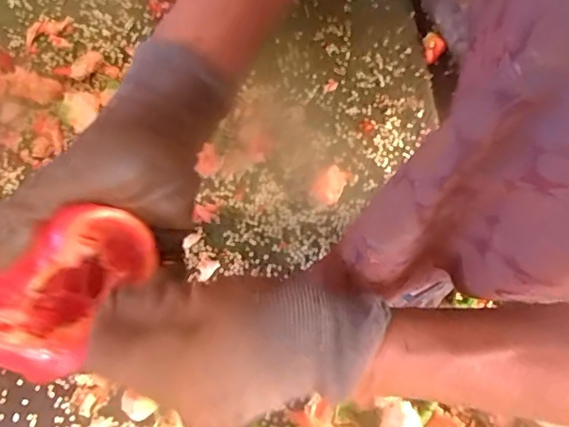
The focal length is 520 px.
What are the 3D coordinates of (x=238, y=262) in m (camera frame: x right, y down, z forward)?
(-0.042, 0.044, 0.473)

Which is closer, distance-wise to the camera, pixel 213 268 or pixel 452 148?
pixel 452 148

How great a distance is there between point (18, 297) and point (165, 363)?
98 mm

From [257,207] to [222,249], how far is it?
0.171 feet

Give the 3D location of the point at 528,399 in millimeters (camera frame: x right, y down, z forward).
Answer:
(108, 82, 234)

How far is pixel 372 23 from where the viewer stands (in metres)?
0.56

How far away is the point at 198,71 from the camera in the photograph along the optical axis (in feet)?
0.96

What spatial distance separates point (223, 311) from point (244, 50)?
154 mm

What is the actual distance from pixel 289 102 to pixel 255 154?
2.64 inches

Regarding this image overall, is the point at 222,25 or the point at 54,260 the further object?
the point at 222,25

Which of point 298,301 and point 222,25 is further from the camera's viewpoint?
point 222,25

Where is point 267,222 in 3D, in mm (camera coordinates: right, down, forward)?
(-16, 8, 488)

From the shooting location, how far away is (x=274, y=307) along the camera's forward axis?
24.3 cm

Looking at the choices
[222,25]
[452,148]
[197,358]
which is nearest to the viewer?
[452,148]

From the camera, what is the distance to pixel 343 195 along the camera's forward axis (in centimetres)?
49.3

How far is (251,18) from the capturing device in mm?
302

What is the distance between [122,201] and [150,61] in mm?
81

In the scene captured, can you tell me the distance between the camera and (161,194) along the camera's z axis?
0.30 metres

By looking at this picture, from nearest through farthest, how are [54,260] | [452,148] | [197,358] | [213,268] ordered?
[452,148]
[197,358]
[54,260]
[213,268]

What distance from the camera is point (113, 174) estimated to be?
0.28 metres

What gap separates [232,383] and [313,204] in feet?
0.92

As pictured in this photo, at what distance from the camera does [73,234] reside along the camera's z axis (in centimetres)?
26.7

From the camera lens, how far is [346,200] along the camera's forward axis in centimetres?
49.3
